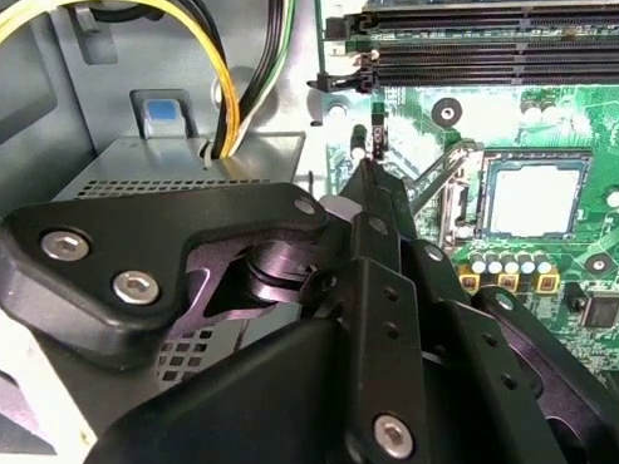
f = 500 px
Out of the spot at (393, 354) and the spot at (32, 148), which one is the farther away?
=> spot at (32, 148)
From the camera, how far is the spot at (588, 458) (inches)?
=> 3.6
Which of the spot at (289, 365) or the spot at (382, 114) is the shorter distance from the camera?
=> spot at (289, 365)
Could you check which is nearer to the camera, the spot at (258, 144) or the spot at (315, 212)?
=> spot at (315, 212)
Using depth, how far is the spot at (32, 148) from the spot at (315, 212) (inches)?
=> 5.5
